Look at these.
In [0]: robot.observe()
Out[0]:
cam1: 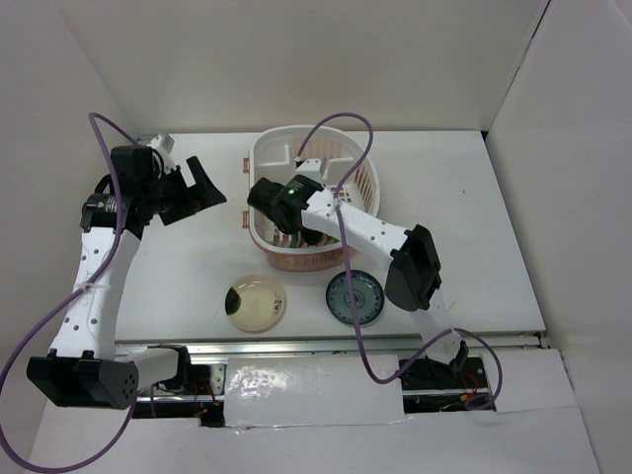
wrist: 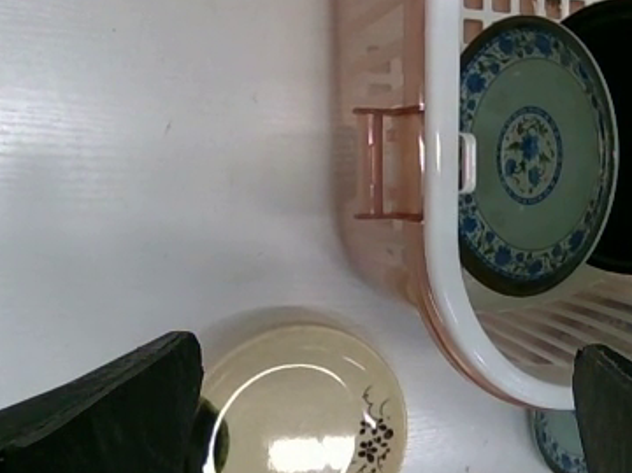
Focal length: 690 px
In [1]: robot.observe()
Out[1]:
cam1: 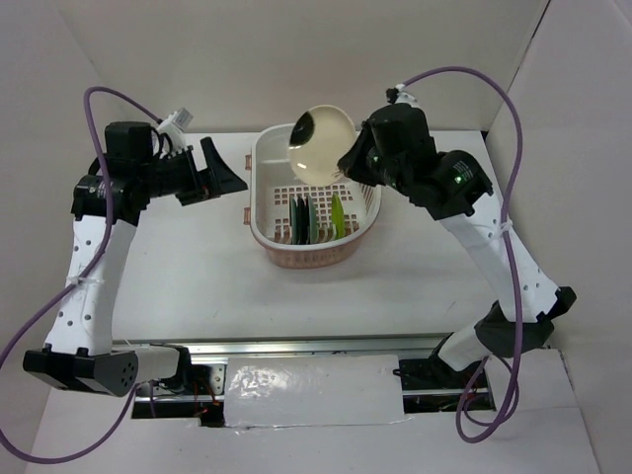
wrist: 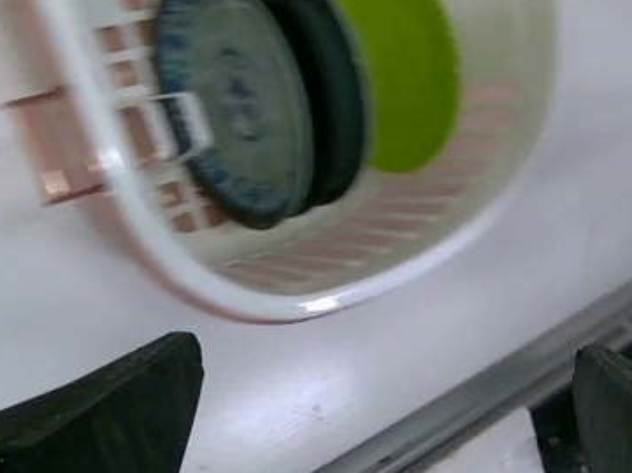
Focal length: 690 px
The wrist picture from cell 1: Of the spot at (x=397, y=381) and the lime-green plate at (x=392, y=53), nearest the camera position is the lime-green plate at (x=392, y=53).
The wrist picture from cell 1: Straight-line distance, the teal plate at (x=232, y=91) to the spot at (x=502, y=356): 38 cm.
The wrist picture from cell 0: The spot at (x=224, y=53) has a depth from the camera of 40 cm.
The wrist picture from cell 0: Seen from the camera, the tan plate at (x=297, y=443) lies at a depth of 43 cm.
